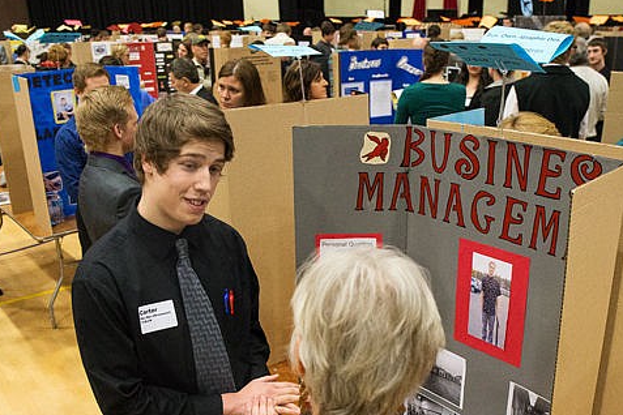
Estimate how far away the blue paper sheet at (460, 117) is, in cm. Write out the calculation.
Opposite edges: (430, 119), (484, 119)
Actual size ≈ 14.4 cm
Size in pixels = 484 − 430 = 54 px
Focal length ≈ 620 px
Distance = focal length × actual size / size in pixels = 620 × 14.4 / 54 = 165.3 cm
